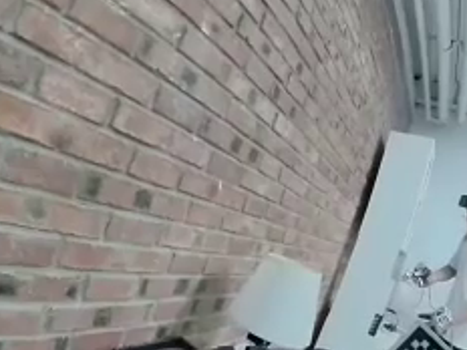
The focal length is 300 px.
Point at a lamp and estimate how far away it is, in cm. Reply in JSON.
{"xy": [278, 298], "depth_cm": 66.0}
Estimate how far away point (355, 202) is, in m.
1.697
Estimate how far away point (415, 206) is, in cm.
156.8
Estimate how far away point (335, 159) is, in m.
1.258
